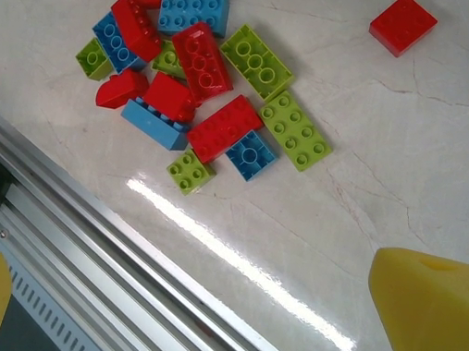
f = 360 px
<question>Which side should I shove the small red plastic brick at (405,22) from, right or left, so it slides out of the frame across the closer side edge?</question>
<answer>Left.</answer>
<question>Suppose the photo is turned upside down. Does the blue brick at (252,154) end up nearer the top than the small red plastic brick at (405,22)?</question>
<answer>Yes.</answer>
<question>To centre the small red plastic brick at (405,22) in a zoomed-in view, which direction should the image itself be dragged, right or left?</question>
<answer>Left.</answer>
